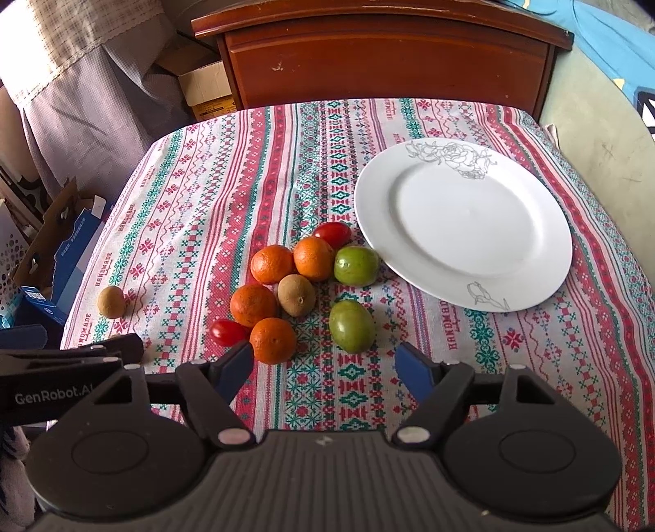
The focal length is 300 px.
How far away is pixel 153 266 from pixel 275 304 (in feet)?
0.44

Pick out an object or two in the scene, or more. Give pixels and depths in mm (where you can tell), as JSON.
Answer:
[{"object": "patterned worktop", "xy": [534, 364]}, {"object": "white plate", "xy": [462, 230], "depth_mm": 235}]

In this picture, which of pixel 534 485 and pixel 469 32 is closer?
pixel 534 485

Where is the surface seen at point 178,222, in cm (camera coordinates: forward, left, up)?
(27.9, 14.5, 5.3)

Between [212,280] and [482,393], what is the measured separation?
0.21m

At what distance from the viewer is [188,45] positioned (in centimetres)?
53.1

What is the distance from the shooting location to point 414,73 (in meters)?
0.32

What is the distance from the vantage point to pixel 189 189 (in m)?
0.31

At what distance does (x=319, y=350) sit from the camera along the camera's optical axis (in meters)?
0.20

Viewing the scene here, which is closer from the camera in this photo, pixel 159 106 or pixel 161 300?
pixel 161 300

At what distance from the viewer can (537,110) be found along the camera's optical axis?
1.069 ft

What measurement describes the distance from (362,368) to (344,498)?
0.15 metres

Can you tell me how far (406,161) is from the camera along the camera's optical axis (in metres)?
0.28

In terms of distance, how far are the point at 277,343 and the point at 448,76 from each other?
1.249ft

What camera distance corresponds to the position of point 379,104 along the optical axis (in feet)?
1.12

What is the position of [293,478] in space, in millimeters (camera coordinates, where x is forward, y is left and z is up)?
(45, 5, -36)

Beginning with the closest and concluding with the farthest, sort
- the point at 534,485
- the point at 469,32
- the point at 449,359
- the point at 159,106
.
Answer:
the point at 534,485, the point at 449,359, the point at 469,32, the point at 159,106

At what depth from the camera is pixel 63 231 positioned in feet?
1.45
